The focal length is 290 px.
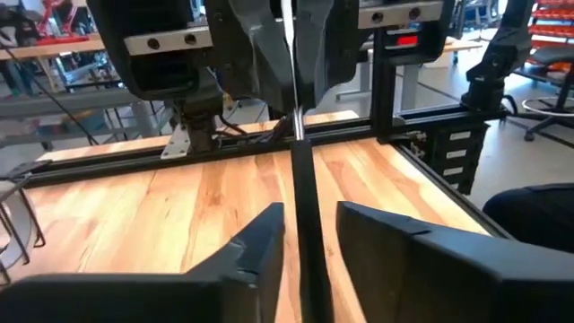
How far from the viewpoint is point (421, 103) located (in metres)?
2.92

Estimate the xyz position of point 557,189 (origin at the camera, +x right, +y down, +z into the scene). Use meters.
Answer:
(0.447, 0.042, 0.480)

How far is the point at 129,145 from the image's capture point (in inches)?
25.97

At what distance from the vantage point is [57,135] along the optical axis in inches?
79.03

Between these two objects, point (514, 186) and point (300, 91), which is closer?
point (300, 91)

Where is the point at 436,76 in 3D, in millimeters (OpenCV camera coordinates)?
(1870, -1114, 3675)

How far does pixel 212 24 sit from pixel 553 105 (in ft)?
9.93

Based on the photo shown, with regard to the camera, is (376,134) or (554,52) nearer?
(376,134)

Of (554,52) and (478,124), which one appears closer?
(478,124)

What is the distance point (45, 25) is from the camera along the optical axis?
1.66m

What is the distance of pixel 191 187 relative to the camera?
0.49 m

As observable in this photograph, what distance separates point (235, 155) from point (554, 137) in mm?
2478

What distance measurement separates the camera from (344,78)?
6.27 inches

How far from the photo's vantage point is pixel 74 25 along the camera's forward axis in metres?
1.73

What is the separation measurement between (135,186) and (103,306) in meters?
0.53

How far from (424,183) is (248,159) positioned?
31.0 cm

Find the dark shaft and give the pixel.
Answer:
(305,215)

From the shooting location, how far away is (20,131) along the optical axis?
6.675 ft
